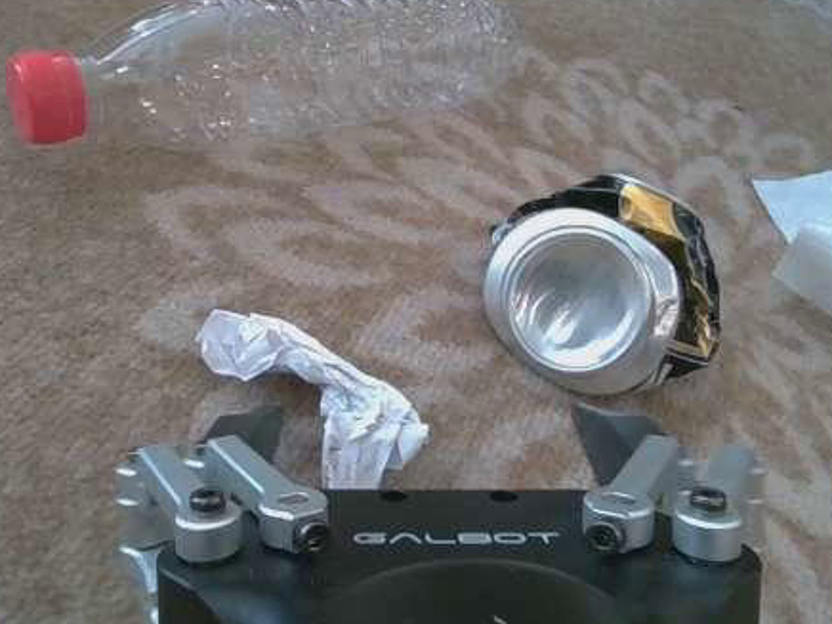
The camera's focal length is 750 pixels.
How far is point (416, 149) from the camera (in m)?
0.355
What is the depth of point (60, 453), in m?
0.201
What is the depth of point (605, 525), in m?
0.138
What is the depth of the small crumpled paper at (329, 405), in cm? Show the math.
True span ≈ 7.0 cm
Opposite edges: (234, 311), (393, 468)
Span in pixels = sqrt((393 - 234)^2 + (468 - 311)^2) = 223 px
Distance from the camera = focal length * true span / span in pixels = 750 * 7.0 / 223 = 23.5 cm
